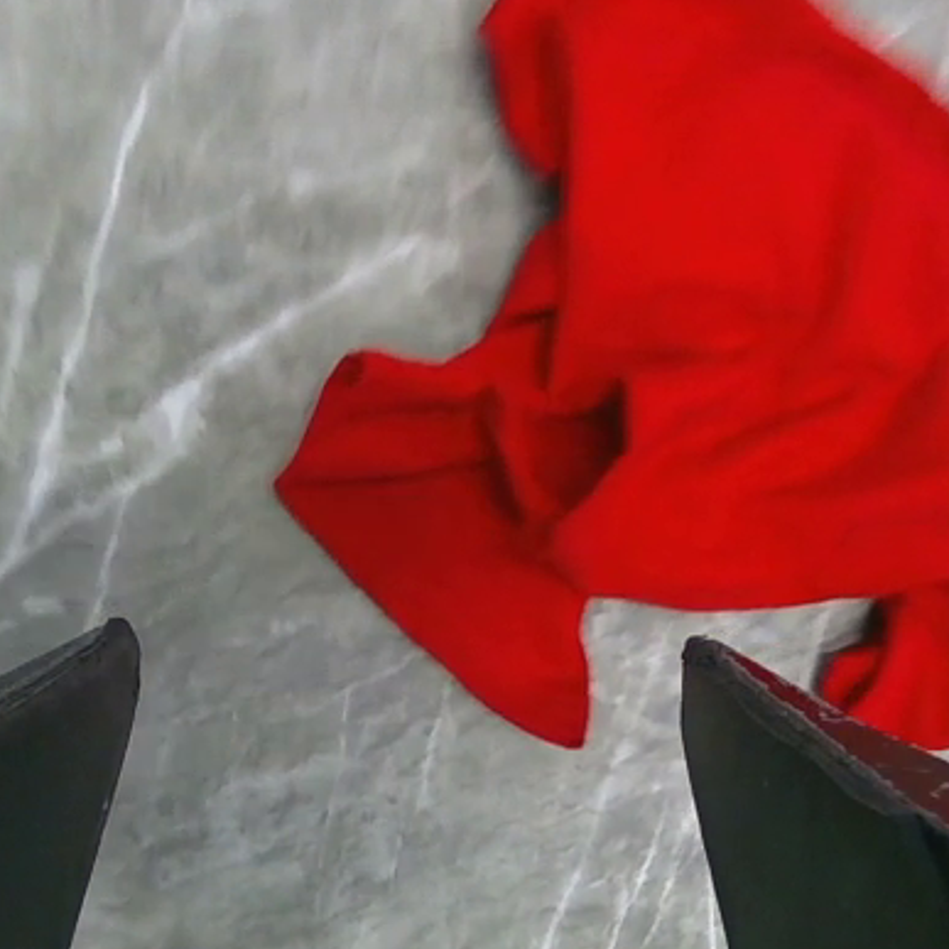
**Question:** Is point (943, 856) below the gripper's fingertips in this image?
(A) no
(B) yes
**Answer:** (B) yes

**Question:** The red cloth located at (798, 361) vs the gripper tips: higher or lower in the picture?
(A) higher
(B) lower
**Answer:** (A) higher

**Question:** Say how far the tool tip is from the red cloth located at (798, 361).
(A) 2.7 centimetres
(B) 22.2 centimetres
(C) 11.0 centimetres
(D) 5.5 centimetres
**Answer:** (B) 22.2 centimetres

